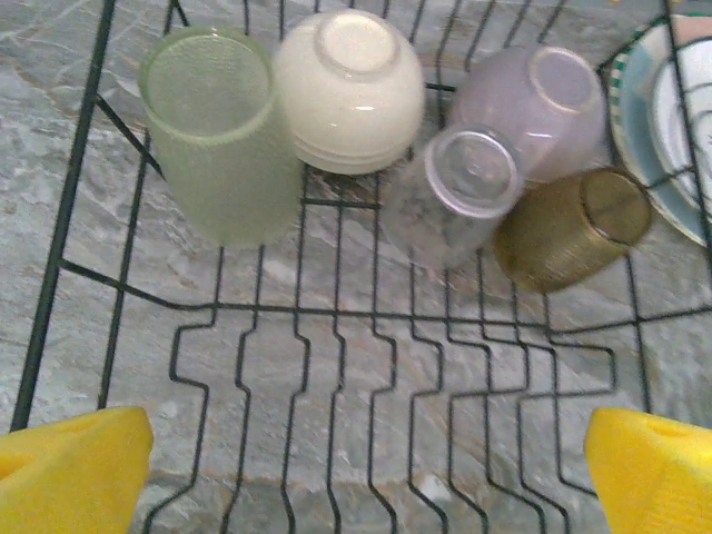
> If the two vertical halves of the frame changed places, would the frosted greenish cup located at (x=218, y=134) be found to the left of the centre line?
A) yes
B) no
B
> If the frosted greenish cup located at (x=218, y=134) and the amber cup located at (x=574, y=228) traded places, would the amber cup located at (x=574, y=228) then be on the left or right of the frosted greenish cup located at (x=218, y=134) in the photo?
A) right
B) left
B
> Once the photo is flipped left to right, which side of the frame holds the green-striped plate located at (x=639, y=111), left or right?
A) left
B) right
A
